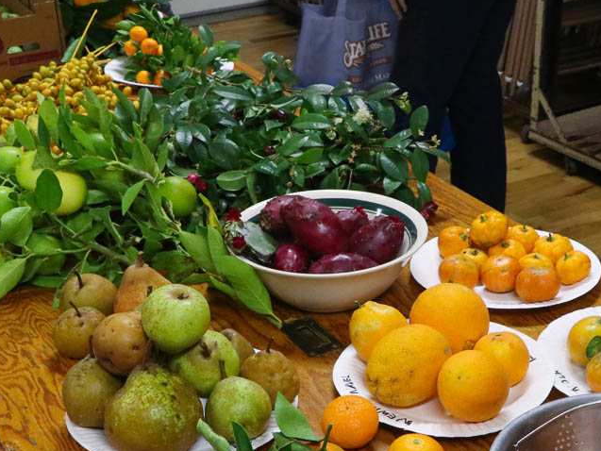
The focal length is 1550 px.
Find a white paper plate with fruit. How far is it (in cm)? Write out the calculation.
Location: (454, 376)
Edge pixels: (333, 386), (551, 381)
Apparent size = √((551 - 333)² + (386 - 381)²) = 218 px
Physical size ≈ 22.7 cm
Depth = focal length × physical size / apparent size = 1550 × 22.7 / 218 = 161.4 cm
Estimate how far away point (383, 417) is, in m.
1.61
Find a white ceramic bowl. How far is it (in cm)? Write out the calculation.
Location: (344, 282)
Edge pixels: (273, 295), (422, 216)
Apparent size = √((422 - 273)² + (295 - 216)²) = 169 px
Physical size ≈ 19.8 cm
Depth = focal length × physical size / apparent size = 1550 × 19.8 / 169 = 181.6 cm
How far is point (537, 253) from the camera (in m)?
1.89
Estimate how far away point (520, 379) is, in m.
1.65
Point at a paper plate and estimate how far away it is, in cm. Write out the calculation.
Location: (435, 410)
Edge pixels: (342, 394), (548, 392)
Apparent size = √((548 - 342)² + (394 - 392)²) = 206 px
Physical size ≈ 21.7 cm
Depth = focal length × physical size / apparent size = 1550 × 21.7 / 206 = 163.3 cm
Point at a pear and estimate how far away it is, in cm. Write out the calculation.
Location: (152, 415)
Edge pixels: (111, 442), (191, 389)
Apparent size = √((191 - 111)² + (442 - 389)²) = 96 px
Physical size ≈ 9.4 cm
Depth = focal length × physical size / apparent size = 1550 × 9.4 / 96 = 151.8 cm
